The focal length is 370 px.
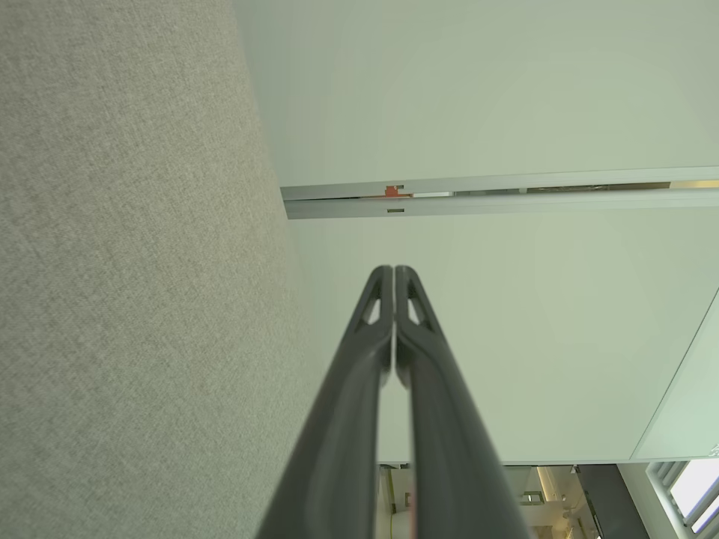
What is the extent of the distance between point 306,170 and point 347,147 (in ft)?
0.32

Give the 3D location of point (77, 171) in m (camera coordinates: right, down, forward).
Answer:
(-0.126, -0.044, 0.165)

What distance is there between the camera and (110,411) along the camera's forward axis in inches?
7.21

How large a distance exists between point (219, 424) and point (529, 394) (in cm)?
92.3

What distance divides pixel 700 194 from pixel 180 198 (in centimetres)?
85.7

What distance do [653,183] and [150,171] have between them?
80.3 cm

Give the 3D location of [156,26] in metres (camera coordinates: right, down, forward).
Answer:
(-0.121, -0.145, 0.213)

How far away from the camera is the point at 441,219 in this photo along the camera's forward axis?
74.5 centimetres

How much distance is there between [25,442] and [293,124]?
62.9 centimetres

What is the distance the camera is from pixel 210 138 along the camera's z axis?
26.8 centimetres

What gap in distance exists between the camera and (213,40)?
0.28 metres

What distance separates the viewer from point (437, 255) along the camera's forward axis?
0.79m

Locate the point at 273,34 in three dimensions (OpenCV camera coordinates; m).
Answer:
(-0.142, -0.394, 0.596)

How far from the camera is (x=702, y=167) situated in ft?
2.01

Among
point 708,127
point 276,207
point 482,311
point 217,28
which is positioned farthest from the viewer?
point 482,311

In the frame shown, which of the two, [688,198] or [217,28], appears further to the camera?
[688,198]

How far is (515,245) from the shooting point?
74.8 centimetres

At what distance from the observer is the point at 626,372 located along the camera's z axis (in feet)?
2.91

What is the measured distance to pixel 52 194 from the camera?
0.507ft

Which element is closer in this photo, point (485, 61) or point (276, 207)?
point (276, 207)

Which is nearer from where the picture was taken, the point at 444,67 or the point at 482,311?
the point at 444,67

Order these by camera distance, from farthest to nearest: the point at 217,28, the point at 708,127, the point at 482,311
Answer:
the point at 482,311 > the point at 708,127 > the point at 217,28

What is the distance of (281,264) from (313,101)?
38.8 centimetres
